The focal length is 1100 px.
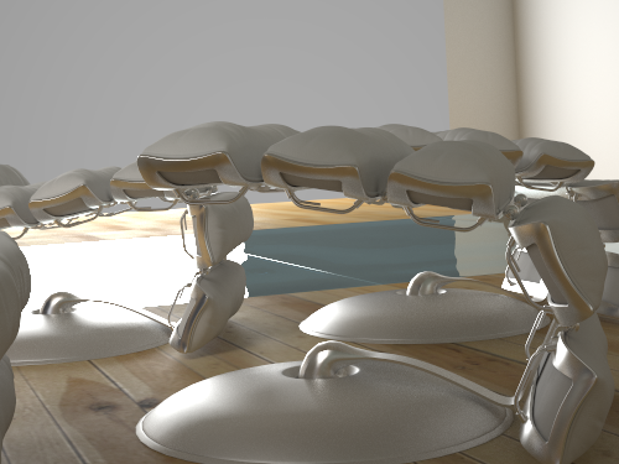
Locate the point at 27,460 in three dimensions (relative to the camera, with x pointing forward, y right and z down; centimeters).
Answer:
(147, -37, 30)

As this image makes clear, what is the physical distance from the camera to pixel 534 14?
8.82 metres

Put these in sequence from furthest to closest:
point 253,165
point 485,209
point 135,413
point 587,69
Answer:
point 587,69 → point 135,413 → point 253,165 → point 485,209

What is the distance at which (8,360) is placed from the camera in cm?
156

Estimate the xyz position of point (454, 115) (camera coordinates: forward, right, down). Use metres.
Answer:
(8.93, 1.18, -0.95)

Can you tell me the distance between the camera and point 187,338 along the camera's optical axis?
212cm

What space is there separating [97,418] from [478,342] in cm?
83

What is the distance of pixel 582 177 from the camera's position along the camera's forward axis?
2.29 meters

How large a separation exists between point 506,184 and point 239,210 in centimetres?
88

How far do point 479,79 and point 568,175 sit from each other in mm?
6859

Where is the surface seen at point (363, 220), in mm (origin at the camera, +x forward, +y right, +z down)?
(5880, 285, -62)

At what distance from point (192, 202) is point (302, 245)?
3.05 m

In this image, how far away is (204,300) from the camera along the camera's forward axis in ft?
6.94

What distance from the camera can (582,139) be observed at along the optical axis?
27.5 ft

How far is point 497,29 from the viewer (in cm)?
904

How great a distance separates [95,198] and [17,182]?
0.47m

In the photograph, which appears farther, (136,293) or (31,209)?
(136,293)

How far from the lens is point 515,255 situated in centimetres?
278

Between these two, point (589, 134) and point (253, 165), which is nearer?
point (253, 165)

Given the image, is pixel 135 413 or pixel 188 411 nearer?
pixel 188 411

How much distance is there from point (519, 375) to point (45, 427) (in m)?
0.78

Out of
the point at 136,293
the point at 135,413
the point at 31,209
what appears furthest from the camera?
the point at 136,293

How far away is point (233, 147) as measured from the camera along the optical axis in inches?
54.8
